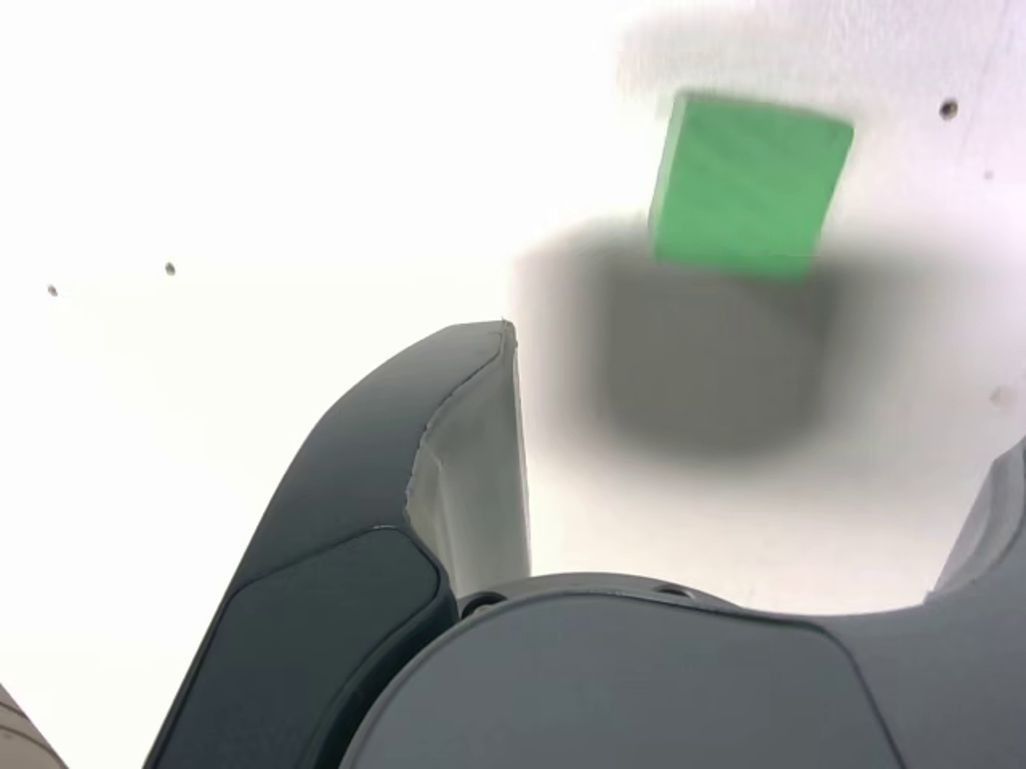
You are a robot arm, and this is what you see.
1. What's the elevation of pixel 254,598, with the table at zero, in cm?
~16.3 centimetres.
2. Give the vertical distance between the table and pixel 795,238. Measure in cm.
~4.1 centimetres.
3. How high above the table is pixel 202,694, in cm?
~17.3 centimetres.
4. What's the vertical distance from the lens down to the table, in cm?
~20.6 centimetres.
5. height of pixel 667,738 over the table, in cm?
~17.5 centimetres.
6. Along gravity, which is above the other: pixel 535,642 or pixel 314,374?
Pixel 535,642.
